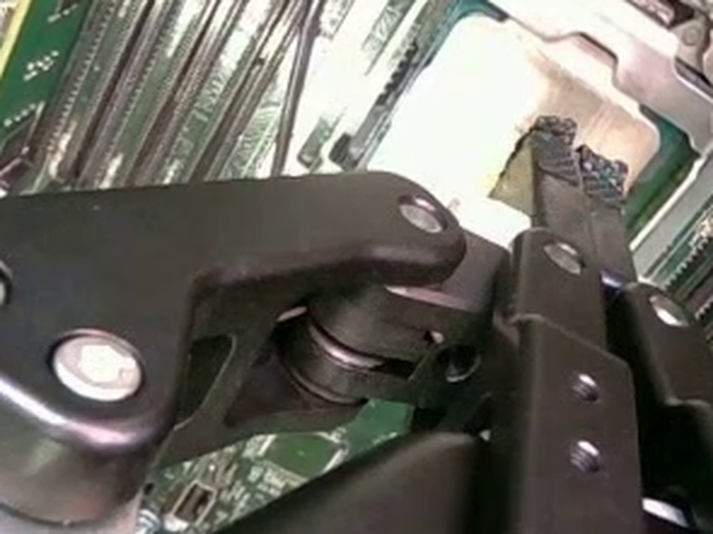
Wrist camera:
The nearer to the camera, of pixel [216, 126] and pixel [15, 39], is pixel [15, 39].
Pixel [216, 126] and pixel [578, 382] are 11 centimeters apart.
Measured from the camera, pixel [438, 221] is 12 centimeters away.
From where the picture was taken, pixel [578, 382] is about 9 centimeters away.
